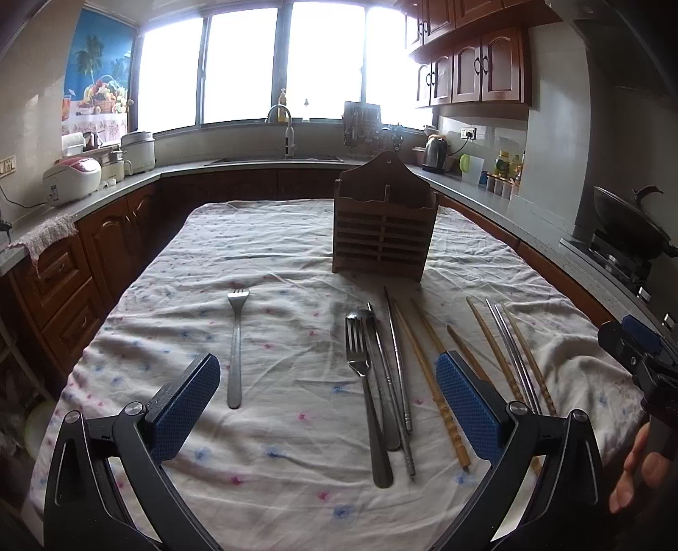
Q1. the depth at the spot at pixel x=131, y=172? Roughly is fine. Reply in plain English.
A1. The distance from the camera to the spot at pixel x=131, y=172 is 118 cm.

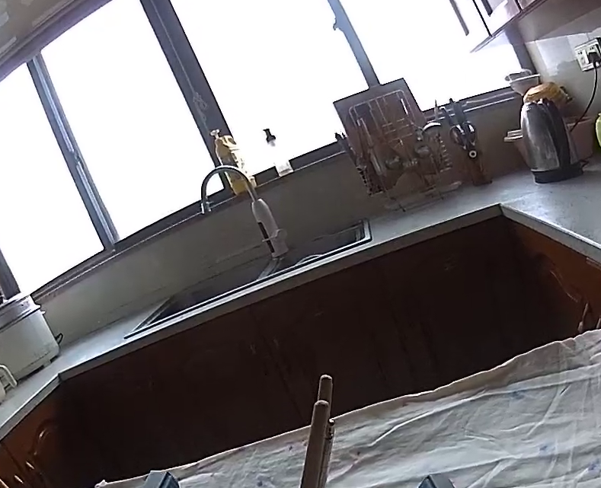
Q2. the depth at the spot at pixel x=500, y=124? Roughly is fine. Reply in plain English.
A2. The distance from the camera to the spot at pixel x=500, y=124 is 155 cm.

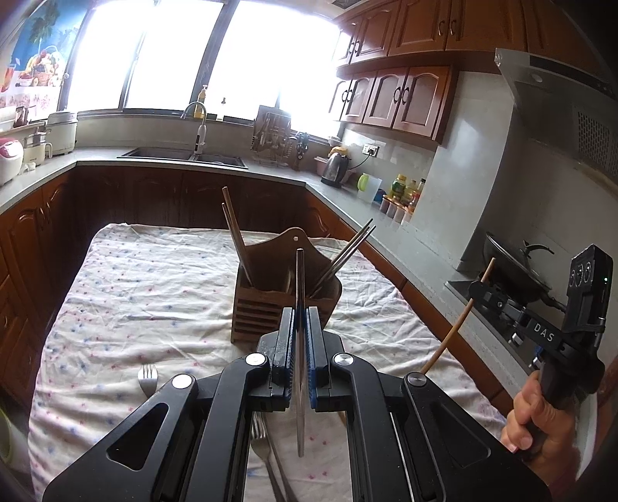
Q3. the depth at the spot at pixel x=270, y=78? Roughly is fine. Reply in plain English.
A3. The distance from the camera to the spot at pixel x=270, y=78 is 160 cm.

